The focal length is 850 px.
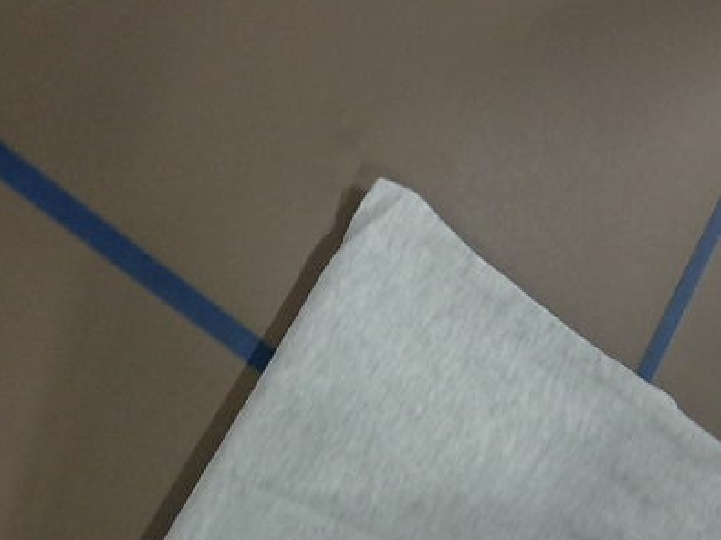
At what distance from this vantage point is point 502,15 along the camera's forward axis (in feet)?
1.23

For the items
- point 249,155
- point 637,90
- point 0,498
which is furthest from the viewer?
point 637,90

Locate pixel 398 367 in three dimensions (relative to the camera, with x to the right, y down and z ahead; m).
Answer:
(0.015, 0.039, 0.335)

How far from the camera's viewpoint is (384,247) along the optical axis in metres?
0.34

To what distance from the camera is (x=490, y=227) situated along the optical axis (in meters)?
0.36

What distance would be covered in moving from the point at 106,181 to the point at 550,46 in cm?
20.6

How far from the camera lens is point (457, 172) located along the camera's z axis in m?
0.36

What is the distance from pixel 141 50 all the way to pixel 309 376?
0.435 ft

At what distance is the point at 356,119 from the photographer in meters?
0.34

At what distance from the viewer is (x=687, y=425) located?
399 mm

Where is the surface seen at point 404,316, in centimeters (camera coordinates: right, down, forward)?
(1.7, 1.9, 33.8)

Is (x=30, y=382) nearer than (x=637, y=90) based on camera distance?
Yes

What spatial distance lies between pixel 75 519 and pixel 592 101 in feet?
0.92

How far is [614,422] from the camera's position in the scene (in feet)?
1.24

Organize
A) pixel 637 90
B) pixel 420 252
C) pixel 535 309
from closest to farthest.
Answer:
pixel 420 252 → pixel 535 309 → pixel 637 90

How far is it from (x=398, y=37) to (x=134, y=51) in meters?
0.11

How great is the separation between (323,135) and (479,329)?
0.10m

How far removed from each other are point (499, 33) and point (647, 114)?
8.7cm

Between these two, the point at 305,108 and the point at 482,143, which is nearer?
the point at 305,108

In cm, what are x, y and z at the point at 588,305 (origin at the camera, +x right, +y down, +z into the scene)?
(10.2, 1.6, 38.0)

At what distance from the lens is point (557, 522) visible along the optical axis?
36.0 centimetres

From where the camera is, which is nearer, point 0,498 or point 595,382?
point 0,498

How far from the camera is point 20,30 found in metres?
0.29
